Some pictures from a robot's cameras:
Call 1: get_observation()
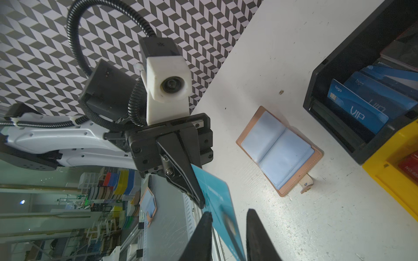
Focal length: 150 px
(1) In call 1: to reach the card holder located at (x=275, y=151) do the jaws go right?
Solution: Yes.
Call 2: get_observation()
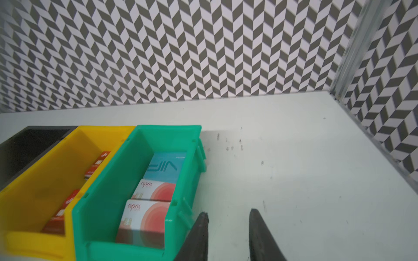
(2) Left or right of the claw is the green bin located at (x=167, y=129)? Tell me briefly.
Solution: My answer: left.
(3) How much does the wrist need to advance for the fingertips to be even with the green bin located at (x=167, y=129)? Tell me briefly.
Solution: Roughly 16.1 centimeters ahead of the tips.
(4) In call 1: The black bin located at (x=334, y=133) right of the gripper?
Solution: Yes.
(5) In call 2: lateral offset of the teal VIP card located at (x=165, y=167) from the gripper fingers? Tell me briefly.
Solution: Just about 9.4 centimeters to the left.
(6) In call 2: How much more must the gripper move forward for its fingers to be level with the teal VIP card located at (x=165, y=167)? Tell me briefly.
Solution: Looks like 14.7 centimeters.
